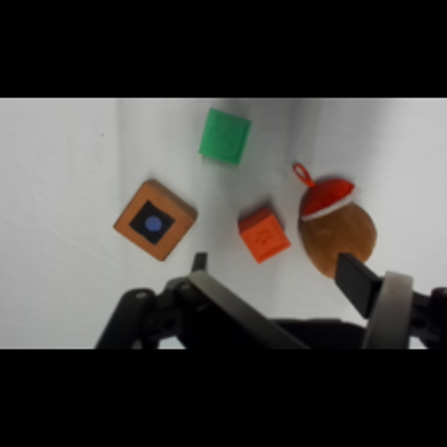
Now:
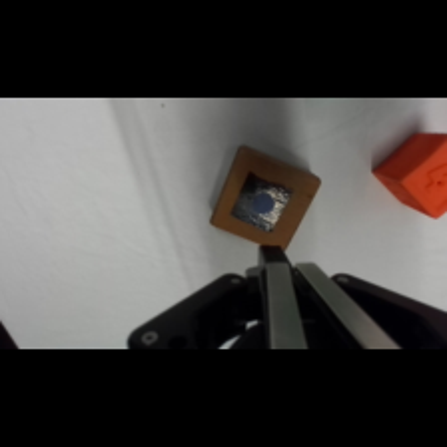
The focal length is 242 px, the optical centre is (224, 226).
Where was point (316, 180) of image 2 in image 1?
[192, 218]
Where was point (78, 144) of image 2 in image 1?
[28, 140]
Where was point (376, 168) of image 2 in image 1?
[239, 222]
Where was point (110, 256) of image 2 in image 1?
[29, 232]
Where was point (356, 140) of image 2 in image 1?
[230, 199]
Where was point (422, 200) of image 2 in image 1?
[252, 249]
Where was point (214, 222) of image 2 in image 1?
[116, 227]
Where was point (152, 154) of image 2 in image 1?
[86, 165]
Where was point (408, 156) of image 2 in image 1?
[253, 219]
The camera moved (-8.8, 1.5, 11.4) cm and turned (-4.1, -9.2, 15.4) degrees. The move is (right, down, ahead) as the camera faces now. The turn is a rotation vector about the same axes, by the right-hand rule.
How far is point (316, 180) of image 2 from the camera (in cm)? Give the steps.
Same point in image 1: (192, 218)
Lens distortion: small
Without the rotation = (192, 218) rotated by (4.1, 9.2, -15.4) degrees = (227, 204)
Parallax in x = 227 - 316 = -89 px
Pixels from centre = 227 - 224 = 3 px
Depth = (focal length × move right - pixels from centre × move ahead) / parallax = (242 × (-8.8) - 3 × 11.4) / (-89) = (-2129.6 - 34.2) / (-89) = -2163.8 / (-89) = 24.3 cm
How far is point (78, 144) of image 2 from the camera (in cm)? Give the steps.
Same point in image 1: (28, 140)
Lens distortion: small
Without the rotation = (28, 140) rotated by (4.1, 9.2, -15.4) degrees = (66, 177)
Parallax in y = 177 - 144 = 33 px
Pixels from centre = 177 - 226 = -49 px
Depth = (focal length × move down - pixels from centre × move ahead) / parallax = (242 × 1.5 - (-49) × 11.4) / 33 = (363 - (-558.6)) / 33 = 921.6 / 33 = 27.9 cm
